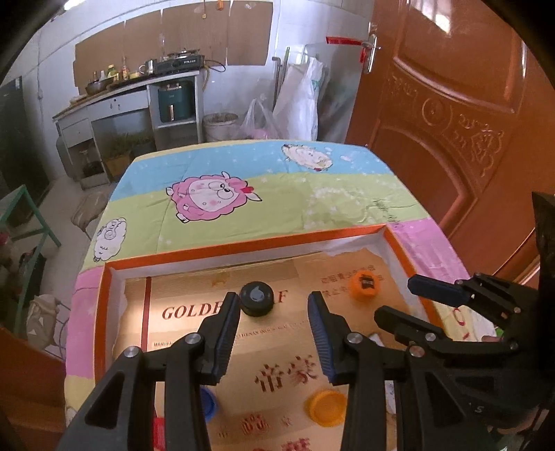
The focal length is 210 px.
[request] Okay, how far behind the yellow cap located at (326,406) does the orange-rimmed tray located at (243,247) sit?
A. 2.8 inches
B. 4.3 inches
C. 6.5 inches
D. 1.8 inches
[reply] A.
[request] I need the depth offset of the orange cap located at (364,285) relative to the blue cap located at (208,404), please.
A. 0.8 inches
B. 3.0 inches
C. 1.5 inches
[reply] B.
[request] How far do you reckon the yellow cap located at (326,406) is from the black round cap located at (257,298)?
A. 7.3 inches
B. 4.1 inches
[reply] B.
[request] Depth ordering question: the sheep-print cloth located at (243,187) in front of the black round cap located at (257,298) relative to the camera?
A. Yes
B. No
[reply] B.
[request] Please report the distance between the lens and pixel (424,264).
A. 9.2 inches
B. 17.6 inches
[reply] A.
